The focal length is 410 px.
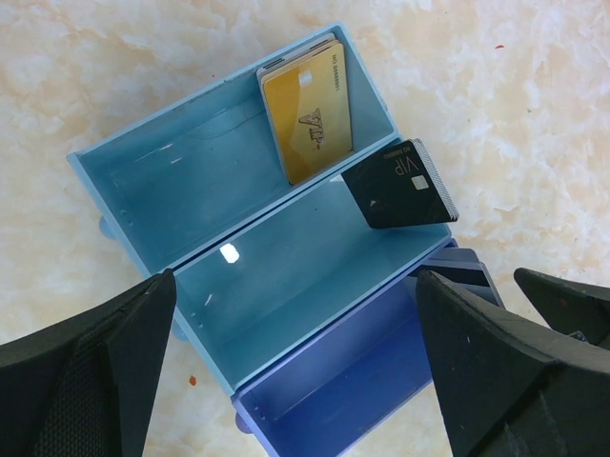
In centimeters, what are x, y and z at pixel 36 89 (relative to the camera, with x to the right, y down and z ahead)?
(-17.1, -8.8, 25.5)

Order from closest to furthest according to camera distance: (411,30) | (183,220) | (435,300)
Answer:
(435,300) → (183,220) → (411,30)

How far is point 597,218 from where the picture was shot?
394 mm

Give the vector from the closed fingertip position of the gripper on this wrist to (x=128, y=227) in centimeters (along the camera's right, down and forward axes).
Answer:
(-9.5, -2.0, 7.9)

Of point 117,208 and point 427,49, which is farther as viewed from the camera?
point 427,49

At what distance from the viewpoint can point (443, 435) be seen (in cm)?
35.6

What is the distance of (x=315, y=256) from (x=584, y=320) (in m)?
0.171

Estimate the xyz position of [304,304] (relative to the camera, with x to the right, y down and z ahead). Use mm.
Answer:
(-1, 52, 285)

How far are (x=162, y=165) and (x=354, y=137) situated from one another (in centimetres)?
13.4

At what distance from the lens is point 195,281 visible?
0.940 feet

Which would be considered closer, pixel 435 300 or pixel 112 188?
pixel 435 300

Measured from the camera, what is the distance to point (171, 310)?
143mm

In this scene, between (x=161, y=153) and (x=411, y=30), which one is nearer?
(x=161, y=153)

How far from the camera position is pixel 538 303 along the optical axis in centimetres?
26.1

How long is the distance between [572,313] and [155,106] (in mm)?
288

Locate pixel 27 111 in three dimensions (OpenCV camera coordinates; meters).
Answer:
(-0.176, -0.074, 0.254)

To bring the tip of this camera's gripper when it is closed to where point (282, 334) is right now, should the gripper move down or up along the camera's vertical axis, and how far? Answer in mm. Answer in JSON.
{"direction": "down", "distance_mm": 46}

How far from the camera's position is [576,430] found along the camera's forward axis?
0.065 m

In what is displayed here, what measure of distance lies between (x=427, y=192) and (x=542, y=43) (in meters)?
0.232

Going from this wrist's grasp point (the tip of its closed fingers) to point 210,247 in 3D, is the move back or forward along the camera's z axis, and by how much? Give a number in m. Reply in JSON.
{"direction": "forward", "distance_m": 0.055}

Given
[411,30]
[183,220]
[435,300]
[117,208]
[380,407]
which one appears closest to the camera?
[435,300]

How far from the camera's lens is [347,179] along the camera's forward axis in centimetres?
31.0

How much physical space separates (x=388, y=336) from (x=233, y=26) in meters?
0.262

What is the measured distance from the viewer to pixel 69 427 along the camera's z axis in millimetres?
79

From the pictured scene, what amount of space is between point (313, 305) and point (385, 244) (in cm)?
7.4

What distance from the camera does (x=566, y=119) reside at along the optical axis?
37.8 centimetres

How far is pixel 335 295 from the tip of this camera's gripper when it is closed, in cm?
12.3
